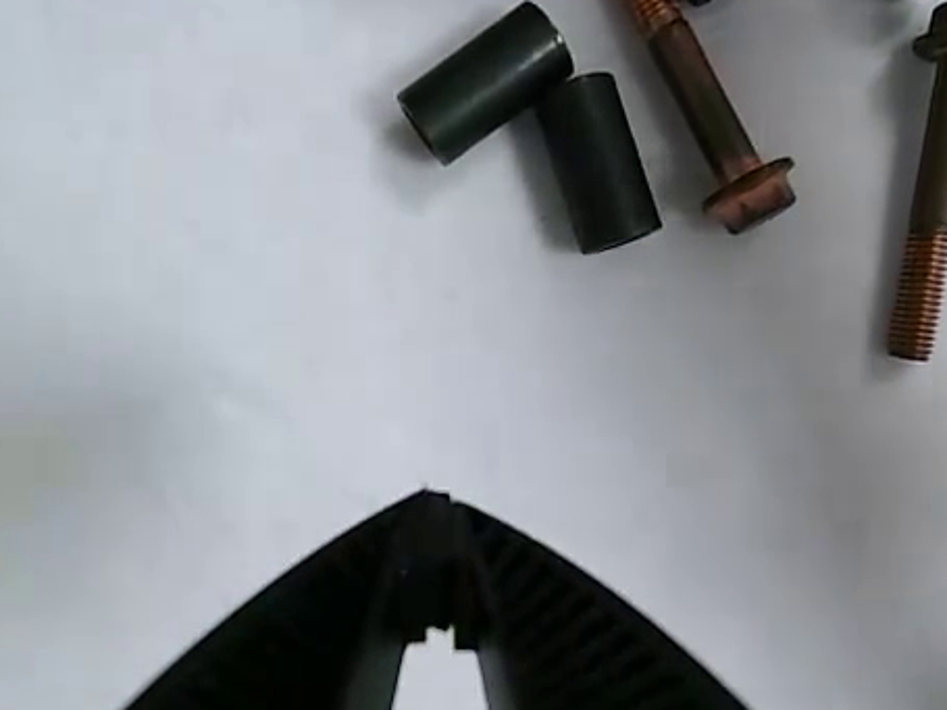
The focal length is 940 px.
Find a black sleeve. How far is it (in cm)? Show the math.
Pixel: (481, 80)
Endpoints: (417, 134), (558, 31)
Size in the image = √((558 − 417)² + (134 − 31)²) = 175 px
Physical size ≈ 3.6 cm
Distance from the camera = focal length × physical size / size in the image = 940 × 3.6 / 175 = 19.3 cm
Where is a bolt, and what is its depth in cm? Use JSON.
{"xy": [689, 63], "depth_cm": 19.8}
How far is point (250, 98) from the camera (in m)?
0.204
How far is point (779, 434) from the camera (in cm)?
20.6
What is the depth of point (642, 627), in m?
0.106
